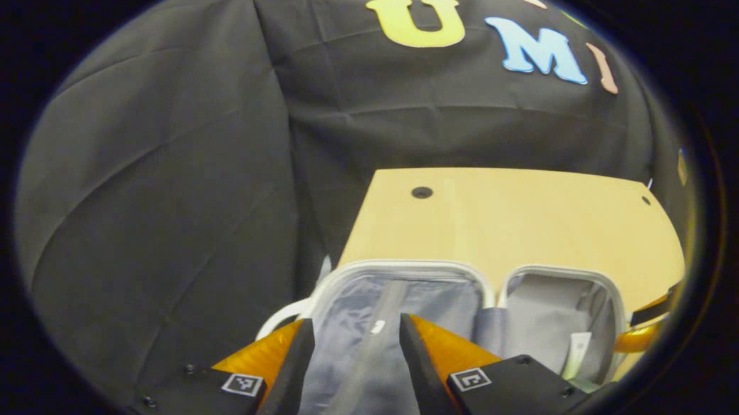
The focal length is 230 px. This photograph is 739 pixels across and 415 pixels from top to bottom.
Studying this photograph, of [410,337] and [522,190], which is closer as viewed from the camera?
[410,337]

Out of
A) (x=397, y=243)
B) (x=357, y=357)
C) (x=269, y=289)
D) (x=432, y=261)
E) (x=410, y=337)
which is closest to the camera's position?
(x=410, y=337)

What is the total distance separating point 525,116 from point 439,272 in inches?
32.91

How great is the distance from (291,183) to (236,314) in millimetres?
725

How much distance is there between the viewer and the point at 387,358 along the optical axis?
221 millimetres

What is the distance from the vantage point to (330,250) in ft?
4.48

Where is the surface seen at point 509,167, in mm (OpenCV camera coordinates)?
(592, -198, 804)

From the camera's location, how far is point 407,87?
30.77 inches

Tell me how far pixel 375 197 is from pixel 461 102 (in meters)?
0.57

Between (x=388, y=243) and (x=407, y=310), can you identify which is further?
(x=388, y=243)

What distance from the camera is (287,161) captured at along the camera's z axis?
3.338 ft

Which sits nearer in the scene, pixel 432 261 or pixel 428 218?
pixel 432 261

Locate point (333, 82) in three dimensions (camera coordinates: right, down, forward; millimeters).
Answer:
(-142, -627, 838)

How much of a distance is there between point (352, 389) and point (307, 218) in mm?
1100

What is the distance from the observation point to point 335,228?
49.80 inches

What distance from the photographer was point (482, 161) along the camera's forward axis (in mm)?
837

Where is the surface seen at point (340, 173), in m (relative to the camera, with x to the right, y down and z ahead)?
(-0.139, -0.189, 1.073)

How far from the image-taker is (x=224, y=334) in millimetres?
536

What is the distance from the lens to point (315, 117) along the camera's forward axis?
0.96 metres

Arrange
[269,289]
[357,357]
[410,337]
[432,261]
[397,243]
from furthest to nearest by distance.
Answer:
[269,289], [397,243], [432,261], [357,357], [410,337]

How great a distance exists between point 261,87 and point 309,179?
0.59 meters

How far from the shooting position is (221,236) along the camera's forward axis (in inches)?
24.30

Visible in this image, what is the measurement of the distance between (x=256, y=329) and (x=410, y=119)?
1163 mm
